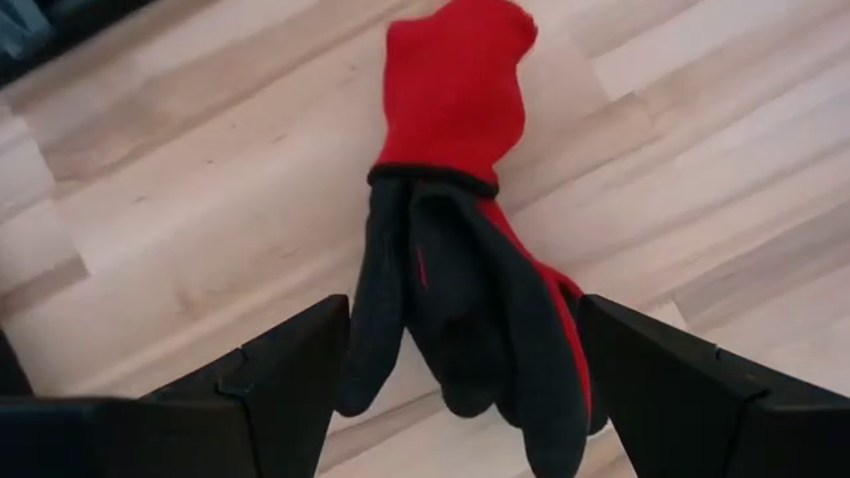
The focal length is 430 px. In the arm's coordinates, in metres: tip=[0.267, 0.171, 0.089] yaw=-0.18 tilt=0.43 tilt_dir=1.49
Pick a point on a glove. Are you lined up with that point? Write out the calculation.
Glove: at (456, 284)
Spot straight below the gripper: (462, 304)
Gap right in the picture ≈ -0.002 m
Gap up in the picture ≈ 0.008 m
Picture right, in the arm's axes = (cos(yaw), sin(yaw)) = (cos(-0.18), sin(-0.18)) = (0.984, -0.179)
Picture up, in the arm's axes = (-sin(yaw), cos(yaw)) = (0.179, 0.984)
Move = gap right × picture right + gap up × picture up = -0.002 × (0.984, -0.179) + 0.008 × (0.179, 0.984) = (-0.001, 0.008) m
Goal = tip + move = (0.267, 0.171) + (-0.001, 0.008) = (0.266, 0.179) m
Distance to move = √((-0.001)² + 0.008²) = 0.008 m
Lined up (within 0.02 m)? 0.008 < 0.02, so yes
